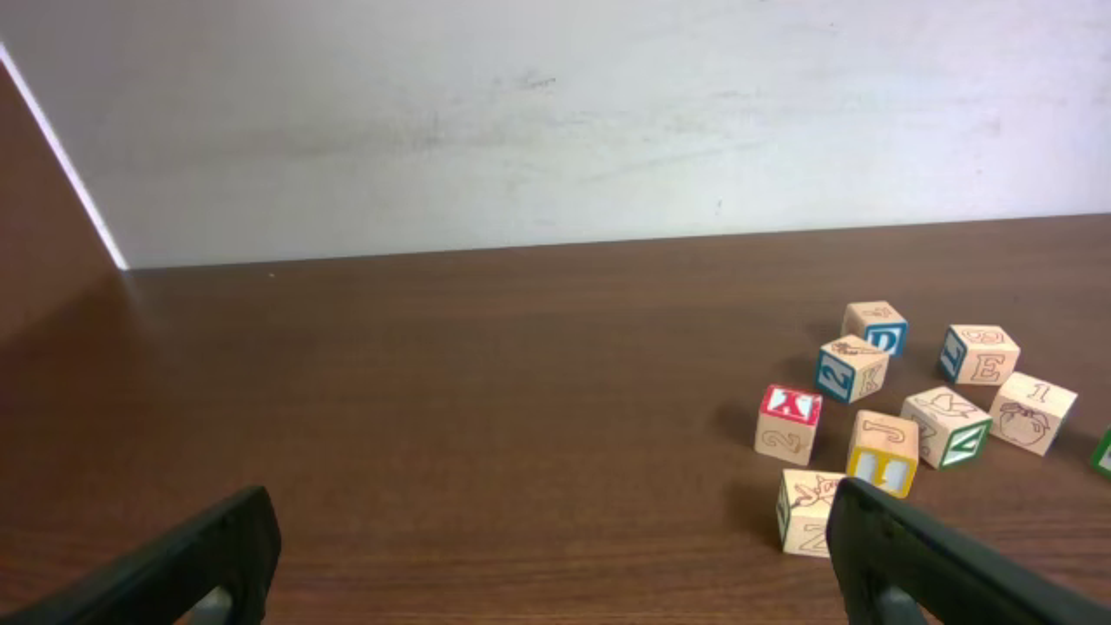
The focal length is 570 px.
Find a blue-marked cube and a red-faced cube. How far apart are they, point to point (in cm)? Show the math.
Blue-marked cube: pixel (874, 322), depth: about 39.5 cm
Red-faced cube: pixel (788, 407), depth: about 32.6 cm
Offset across the image: about 10.1 cm
Depth offset = 39.5 - 32.6 = 6.9 cm
Straight-line distance = sqrt(offset across the image^2 + depth offset^2) = sqrt(10.1^2 + 6.9^2) = 12.2 cm
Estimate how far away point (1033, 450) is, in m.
0.319
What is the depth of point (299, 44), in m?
0.540
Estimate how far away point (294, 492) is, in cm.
33.9
